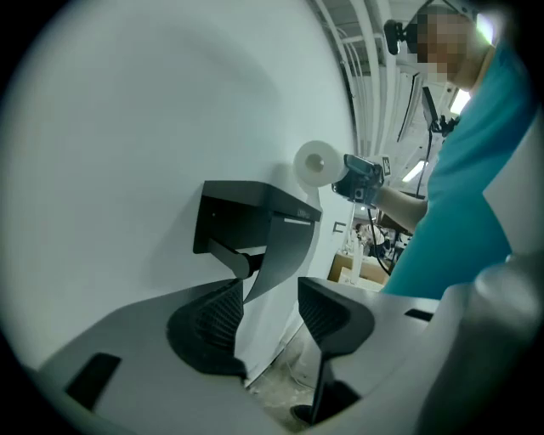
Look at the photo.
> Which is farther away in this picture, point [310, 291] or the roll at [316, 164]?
It's the roll at [316, 164].
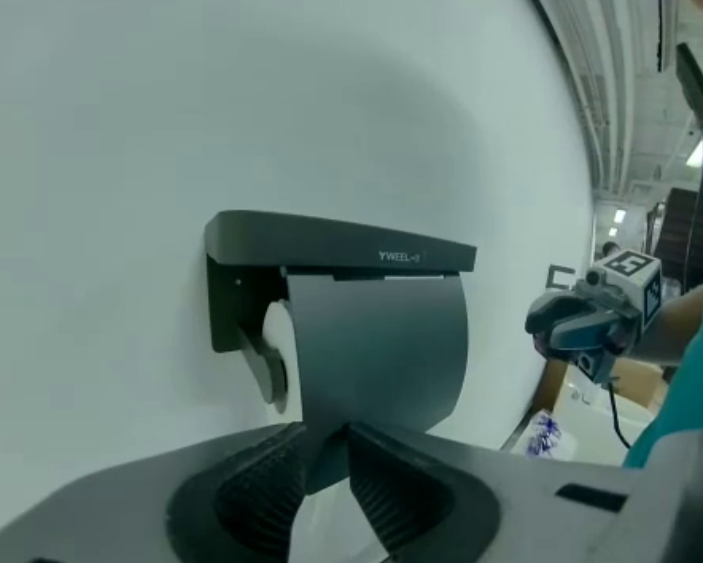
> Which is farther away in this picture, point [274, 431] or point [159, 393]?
It's point [159, 393].
